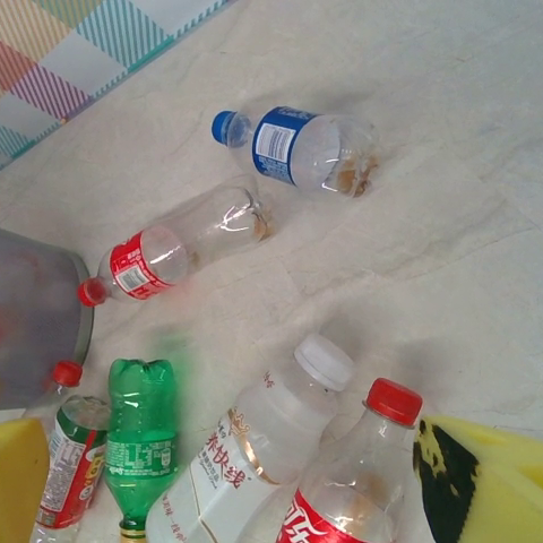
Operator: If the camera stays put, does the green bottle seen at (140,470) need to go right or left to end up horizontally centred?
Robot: right
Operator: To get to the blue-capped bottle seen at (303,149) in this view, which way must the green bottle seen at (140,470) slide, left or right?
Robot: right
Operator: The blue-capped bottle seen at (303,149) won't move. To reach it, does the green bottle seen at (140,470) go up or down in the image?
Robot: up
